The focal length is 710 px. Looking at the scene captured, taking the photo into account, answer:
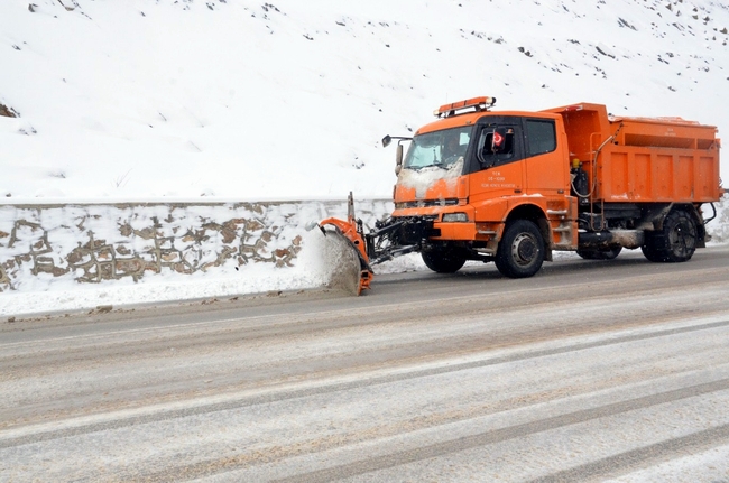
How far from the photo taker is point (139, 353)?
6.19m

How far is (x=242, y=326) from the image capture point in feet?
24.1

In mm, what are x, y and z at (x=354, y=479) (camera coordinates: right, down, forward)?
(-45, 1111, 3324)

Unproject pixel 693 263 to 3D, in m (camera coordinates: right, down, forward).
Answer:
(5.97, 0.41, 12.91)

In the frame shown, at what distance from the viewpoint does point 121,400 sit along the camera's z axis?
15.4ft

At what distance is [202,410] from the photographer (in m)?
4.41

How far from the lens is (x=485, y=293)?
30.9ft

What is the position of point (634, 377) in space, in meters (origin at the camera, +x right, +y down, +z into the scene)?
(1.88, 0.95, 4.96)

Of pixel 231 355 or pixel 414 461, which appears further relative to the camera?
pixel 231 355

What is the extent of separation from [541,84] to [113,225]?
25.7m

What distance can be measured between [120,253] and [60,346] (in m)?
4.12

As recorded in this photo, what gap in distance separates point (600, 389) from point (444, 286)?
221 inches

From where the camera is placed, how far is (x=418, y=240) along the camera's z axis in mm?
10781

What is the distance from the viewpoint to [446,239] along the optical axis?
1060 centimetres

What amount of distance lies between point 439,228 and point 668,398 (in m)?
6.34

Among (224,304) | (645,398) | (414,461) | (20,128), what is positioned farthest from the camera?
(20,128)

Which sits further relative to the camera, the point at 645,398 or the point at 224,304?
the point at 224,304

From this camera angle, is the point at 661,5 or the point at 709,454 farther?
the point at 661,5

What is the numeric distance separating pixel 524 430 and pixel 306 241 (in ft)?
23.3

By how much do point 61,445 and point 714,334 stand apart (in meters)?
5.38

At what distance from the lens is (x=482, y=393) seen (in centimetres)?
462

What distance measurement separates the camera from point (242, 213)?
11758mm

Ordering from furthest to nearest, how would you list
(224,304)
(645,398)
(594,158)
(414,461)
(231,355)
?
(594,158), (224,304), (231,355), (645,398), (414,461)
